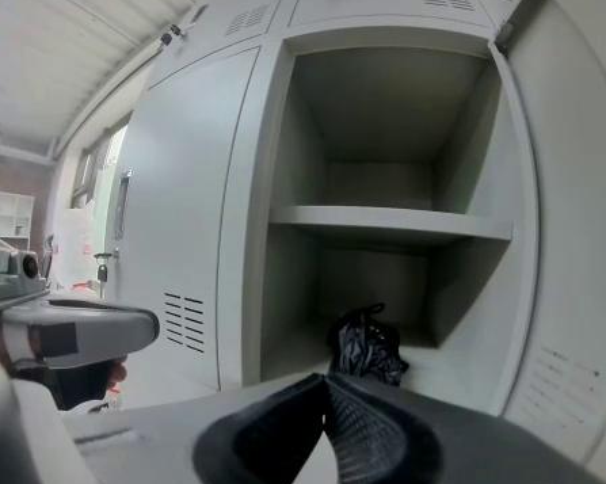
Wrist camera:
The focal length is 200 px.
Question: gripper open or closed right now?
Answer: The gripper looks closed, with its tips together or nearly so.

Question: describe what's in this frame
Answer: A wrist-camera view of an open light-grey metal locker with one shelf and a crumpled shiny black bundle in the lower compartment, with black gripper fingers in front.

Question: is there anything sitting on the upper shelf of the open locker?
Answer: No, it's empty.

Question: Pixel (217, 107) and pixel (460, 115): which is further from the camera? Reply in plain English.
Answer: Pixel (460, 115) is further away.

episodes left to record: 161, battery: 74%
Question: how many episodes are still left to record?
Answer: 161 episodes

